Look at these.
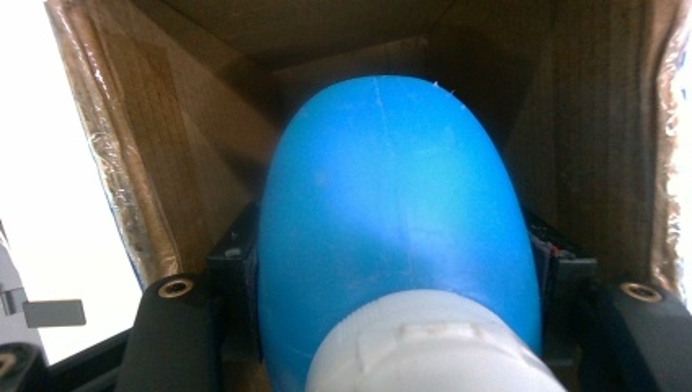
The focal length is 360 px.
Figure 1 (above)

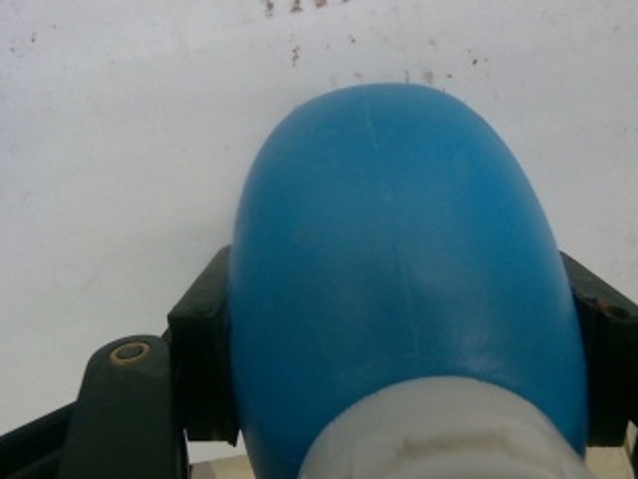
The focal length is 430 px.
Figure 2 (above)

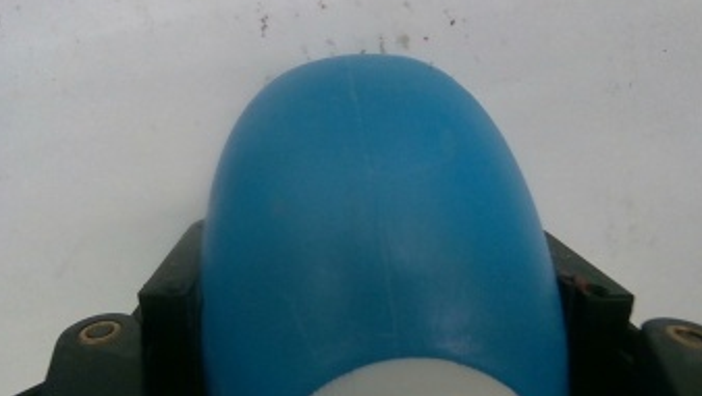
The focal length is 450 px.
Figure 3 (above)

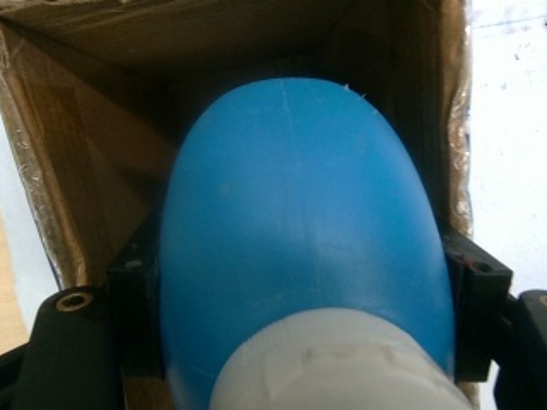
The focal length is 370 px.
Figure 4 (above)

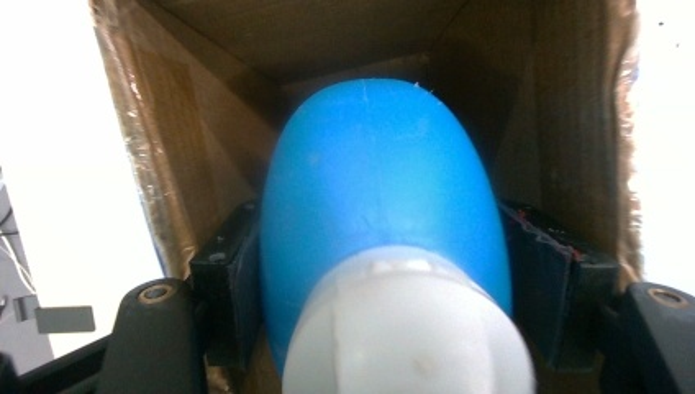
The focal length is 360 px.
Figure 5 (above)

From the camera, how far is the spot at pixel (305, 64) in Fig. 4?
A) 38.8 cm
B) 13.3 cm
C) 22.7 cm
C
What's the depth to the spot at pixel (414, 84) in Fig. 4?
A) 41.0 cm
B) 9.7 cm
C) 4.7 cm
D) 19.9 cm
B
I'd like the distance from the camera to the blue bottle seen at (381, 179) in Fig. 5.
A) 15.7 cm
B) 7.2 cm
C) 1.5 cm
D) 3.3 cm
B
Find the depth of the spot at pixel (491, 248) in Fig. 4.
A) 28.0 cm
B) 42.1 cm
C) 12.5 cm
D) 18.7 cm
A
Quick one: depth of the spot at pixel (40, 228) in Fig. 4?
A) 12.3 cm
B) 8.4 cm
B
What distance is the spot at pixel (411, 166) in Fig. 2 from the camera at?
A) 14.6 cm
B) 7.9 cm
B
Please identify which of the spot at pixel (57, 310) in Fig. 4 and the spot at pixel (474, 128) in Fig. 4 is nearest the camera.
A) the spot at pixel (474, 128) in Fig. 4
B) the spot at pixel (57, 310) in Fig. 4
B
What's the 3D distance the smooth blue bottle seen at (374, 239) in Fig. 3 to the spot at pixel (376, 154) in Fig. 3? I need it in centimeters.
1.5 cm.
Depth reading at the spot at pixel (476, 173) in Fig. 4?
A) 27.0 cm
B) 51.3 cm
A
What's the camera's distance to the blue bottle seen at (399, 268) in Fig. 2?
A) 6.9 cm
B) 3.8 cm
A
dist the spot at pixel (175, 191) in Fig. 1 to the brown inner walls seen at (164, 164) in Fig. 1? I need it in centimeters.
0.7 cm.
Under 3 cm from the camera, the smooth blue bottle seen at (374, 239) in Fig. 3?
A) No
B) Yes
A
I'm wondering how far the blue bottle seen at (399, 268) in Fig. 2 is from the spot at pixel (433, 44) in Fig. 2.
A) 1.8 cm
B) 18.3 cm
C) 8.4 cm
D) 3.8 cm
B
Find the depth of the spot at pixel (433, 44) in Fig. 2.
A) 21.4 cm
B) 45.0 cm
A
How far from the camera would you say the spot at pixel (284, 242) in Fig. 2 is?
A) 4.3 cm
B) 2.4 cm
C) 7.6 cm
C
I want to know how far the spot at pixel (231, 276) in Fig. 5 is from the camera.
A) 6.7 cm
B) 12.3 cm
A
